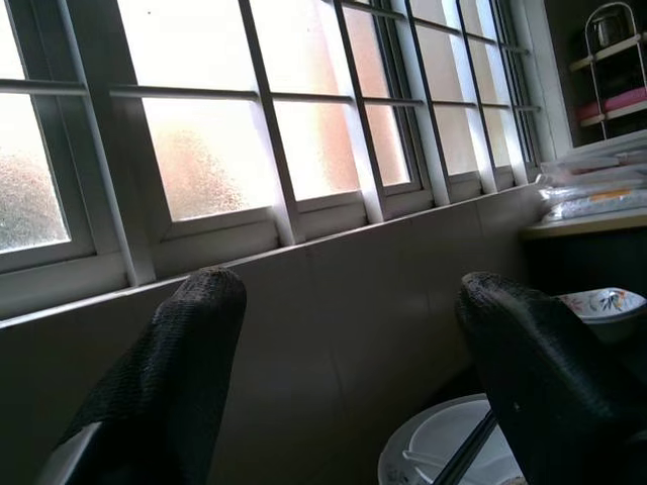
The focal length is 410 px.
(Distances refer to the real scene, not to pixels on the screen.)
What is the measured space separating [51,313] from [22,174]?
0.16 m

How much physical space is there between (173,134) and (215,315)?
17.90 inches

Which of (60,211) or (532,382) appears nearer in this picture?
(532,382)

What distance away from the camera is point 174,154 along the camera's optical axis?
1.584 ft

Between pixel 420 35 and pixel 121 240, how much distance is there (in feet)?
2.42

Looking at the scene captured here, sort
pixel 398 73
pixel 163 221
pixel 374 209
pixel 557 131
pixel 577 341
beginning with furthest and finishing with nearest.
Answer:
pixel 557 131, pixel 398 73, pixel 374 209, pixel 163 221, pixel 577 341

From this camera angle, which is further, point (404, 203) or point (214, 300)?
point (404, 203)

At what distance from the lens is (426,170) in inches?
31.83

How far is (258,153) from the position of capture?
552 mm

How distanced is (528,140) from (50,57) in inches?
42.97

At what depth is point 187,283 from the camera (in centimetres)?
9.1

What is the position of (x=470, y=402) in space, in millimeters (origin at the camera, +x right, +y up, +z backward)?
(160, -177, -449)

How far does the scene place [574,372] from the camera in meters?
0.06

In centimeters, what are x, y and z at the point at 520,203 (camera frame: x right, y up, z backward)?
(41.3, 8.1, -86.3)

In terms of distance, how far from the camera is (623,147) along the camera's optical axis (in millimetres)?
895

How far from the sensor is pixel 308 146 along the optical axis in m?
0.63

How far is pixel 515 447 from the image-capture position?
79 millimetres

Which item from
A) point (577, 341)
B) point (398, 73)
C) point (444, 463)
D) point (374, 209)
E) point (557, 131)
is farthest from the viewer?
point (557, 131)

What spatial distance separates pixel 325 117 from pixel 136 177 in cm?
31.9

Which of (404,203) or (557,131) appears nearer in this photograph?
(404,203)

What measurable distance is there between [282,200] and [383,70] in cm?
40.4

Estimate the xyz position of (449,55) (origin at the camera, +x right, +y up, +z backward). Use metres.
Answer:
(0.280, 0.420, -0.917)

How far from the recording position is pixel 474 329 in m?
0.09
